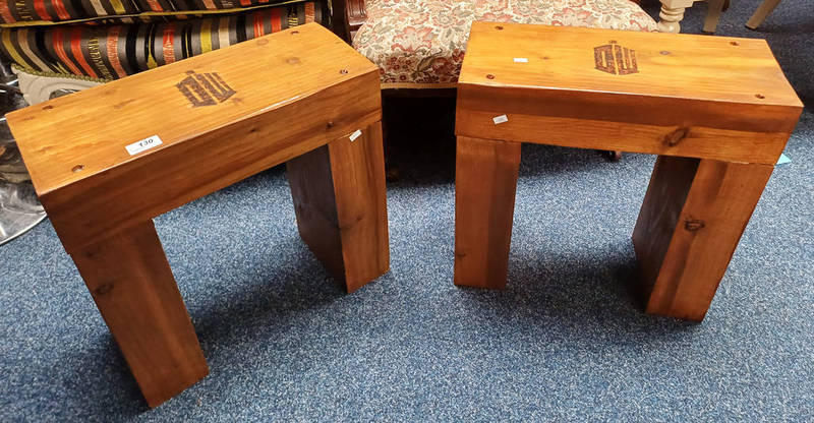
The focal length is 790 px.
Quick check: width of the rustic pine stool seen at (200, 158)? Use a full sentence. -> Side to side, the width of the rustic pine stool seen at (200, 158) is about 46.1 cm.
